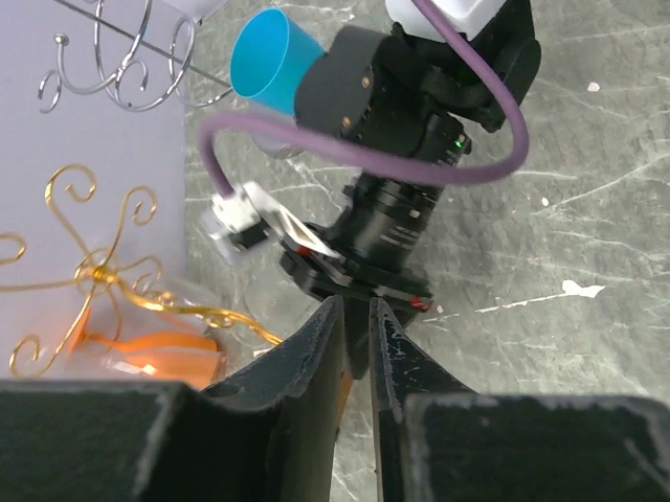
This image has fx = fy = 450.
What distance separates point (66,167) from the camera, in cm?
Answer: Close to 67.0 centimetres.
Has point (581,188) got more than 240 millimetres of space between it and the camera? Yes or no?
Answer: Yes.
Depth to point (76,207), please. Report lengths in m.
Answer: The depth is 0.666 metres.
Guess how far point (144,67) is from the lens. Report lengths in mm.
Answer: Point (144,67) sits about 797 millimetres away.
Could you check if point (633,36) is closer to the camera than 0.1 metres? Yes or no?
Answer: No.
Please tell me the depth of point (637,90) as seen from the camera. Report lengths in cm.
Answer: 35.0 centimetres.
